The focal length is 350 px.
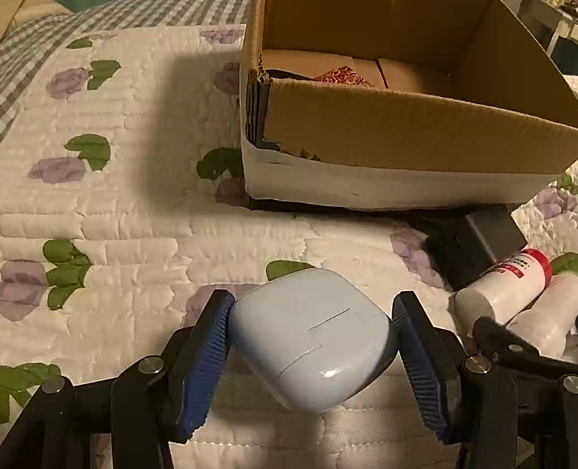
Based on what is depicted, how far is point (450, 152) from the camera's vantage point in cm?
15.4

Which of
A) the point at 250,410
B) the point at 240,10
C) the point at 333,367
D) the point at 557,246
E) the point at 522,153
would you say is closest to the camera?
the point at 333,367

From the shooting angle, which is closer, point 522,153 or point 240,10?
point 522,153

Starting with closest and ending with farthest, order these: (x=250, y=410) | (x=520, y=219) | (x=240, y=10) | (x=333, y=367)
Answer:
1. (x=333, y=367)
2. (x=250, y=410)
3. (x=520, y=219)
4. (x=240, y=10)

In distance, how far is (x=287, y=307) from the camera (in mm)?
108

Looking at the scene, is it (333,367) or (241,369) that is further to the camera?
(241,369)

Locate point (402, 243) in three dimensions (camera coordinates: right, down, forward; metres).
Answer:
(0.069, 0.006, 0.206)

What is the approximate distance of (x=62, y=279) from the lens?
0.157 m

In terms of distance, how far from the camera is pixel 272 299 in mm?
110

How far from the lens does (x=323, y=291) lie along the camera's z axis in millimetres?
115

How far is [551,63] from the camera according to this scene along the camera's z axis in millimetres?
180

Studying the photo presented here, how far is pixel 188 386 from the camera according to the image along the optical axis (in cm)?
7.3

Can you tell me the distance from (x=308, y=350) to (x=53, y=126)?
0.862 ft

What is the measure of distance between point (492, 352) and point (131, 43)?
1.234 ft

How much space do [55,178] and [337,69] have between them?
0.242m

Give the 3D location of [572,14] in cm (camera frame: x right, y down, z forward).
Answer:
(141.7, -109.0, 103.9)

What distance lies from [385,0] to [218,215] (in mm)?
232

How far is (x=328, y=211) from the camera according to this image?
0.666ft

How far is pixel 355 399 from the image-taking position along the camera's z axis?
0.131 meters

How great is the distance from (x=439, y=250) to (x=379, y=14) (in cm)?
21.2

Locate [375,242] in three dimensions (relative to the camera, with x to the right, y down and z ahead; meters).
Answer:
(0.049, 0.005, 0.195)

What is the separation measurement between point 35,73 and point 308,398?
1.187ft

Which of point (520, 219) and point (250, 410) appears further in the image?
point (520, 219)
